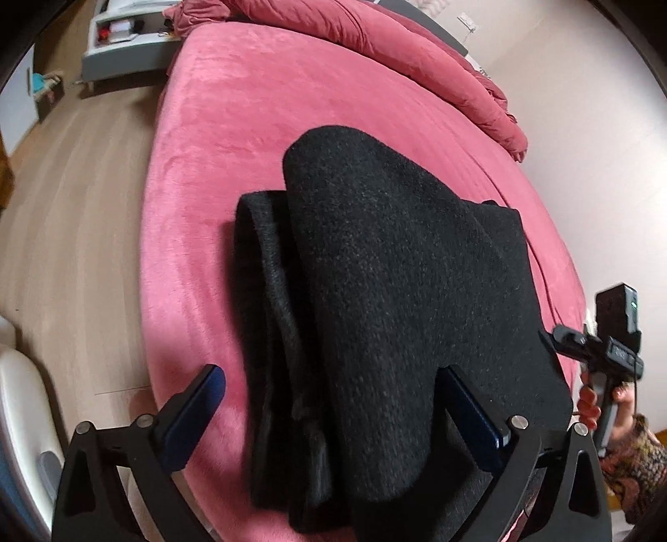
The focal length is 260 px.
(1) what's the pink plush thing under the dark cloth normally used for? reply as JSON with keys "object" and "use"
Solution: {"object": "pink plush bed cover", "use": "covering a bed to keep it warm and comfortable"}
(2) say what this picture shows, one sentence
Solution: A gripper's two jaws are at a folded dark grey cloth lying on a bed with a pink cover, and a person's hand holds a black device at the right.
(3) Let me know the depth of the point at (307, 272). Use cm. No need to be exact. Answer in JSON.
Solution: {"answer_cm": 10}
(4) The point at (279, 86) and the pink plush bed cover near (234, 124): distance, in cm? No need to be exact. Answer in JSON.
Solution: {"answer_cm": 11}
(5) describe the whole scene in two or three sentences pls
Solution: It's a wide-angle indoor view of a bed with a pink plush cover, with a folded dark grey or black cloth on top and black gripper jaws at the bottom of the frame. On the right, a hand in a patterned sleeve holds another black device near the cloth. There's a wood-look floor on the left and a pale wall on the right.
